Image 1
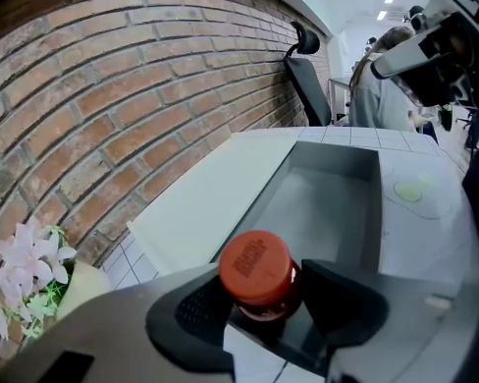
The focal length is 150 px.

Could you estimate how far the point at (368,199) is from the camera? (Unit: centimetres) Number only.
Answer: 15.6
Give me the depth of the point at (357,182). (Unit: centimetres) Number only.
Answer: 18.1
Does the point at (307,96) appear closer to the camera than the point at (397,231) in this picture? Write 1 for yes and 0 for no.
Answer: 0
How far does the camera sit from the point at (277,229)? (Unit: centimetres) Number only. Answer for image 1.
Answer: 18.2
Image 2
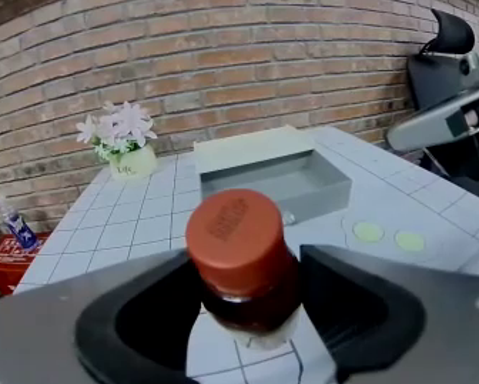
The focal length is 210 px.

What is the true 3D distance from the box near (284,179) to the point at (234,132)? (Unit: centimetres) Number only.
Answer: 30.5
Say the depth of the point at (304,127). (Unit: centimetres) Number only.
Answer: 72.0
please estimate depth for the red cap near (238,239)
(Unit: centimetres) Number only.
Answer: 7.5
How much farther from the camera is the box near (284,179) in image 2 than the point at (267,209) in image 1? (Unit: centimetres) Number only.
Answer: 23.8
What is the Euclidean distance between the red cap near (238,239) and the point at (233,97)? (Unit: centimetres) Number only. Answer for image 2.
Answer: 62.2
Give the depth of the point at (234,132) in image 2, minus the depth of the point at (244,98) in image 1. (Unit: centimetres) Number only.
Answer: 14.9
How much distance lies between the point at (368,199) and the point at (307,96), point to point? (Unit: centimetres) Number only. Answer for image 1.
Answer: 69.0
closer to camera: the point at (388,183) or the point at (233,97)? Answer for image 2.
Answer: point at (388,183)
